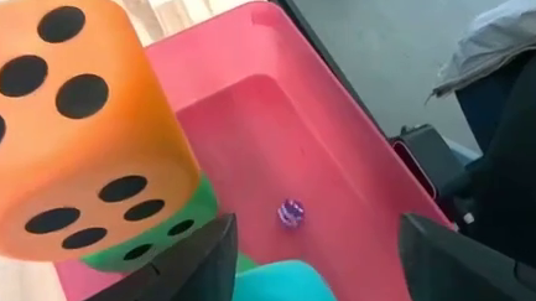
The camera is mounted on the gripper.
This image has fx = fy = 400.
1. Would the hand remain short of the green die at (120,259) following a 6 inches forward move along its axis?
A: Yes B: No
B
2. Is the gripper's aim off the green die at (120,259) by no more than 2 inches?
A: Yes B: No
B
3. L/R offset to the tiny purple die at (290,211) from the tips?
left: 0.3 inches
4. Give the along-axis distance from the fingertip plane to the tiny purple die at (290,211).
A: 8.7 inches B: 5.9 inches
B
